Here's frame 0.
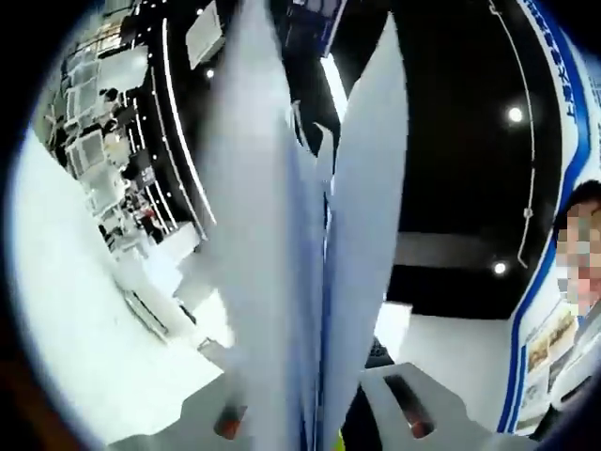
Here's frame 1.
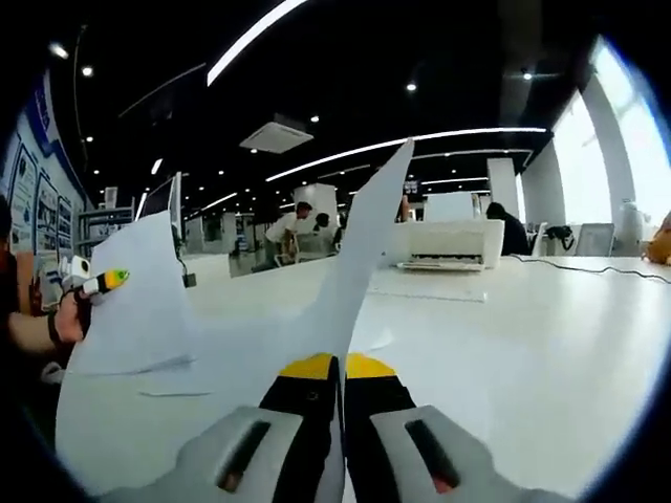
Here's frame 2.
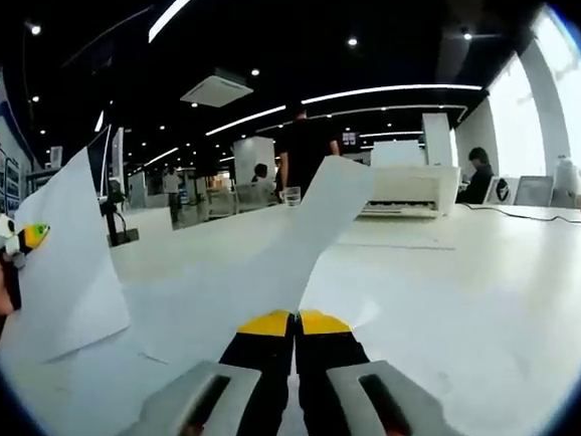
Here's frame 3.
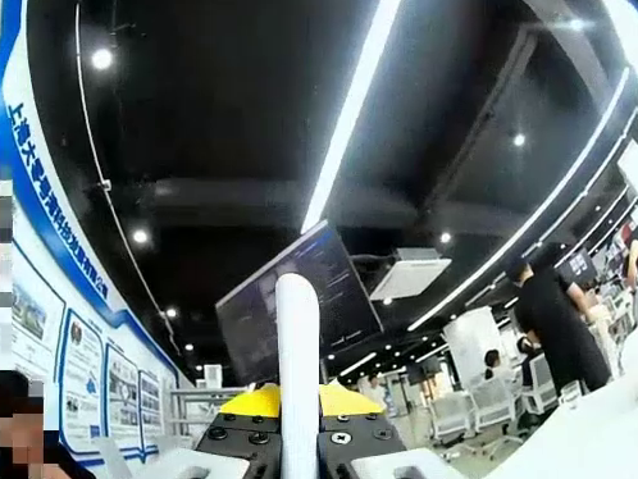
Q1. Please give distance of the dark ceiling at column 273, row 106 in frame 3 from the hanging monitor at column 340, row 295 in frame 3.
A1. Approximately 1.73 meters.

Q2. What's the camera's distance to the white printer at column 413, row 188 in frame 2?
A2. About 0.55 meters.

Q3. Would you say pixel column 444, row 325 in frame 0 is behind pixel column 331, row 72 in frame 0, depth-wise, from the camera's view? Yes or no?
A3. yes

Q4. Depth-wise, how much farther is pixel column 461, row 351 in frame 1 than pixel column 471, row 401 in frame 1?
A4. Close to 0.07 meters.

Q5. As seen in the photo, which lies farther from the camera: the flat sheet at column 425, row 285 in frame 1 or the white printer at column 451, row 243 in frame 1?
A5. It would be the white printer.

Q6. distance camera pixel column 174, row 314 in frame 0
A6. 0.57 meters from the camera.

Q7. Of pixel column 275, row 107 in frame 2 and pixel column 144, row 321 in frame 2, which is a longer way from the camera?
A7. Pixel column 275, row 107 in frame 2 lies farther out.

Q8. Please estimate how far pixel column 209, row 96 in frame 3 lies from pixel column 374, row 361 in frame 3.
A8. Looks like 5.35 meters.

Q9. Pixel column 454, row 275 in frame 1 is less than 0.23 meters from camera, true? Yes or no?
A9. no

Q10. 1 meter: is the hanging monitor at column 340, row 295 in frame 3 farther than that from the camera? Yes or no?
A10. no

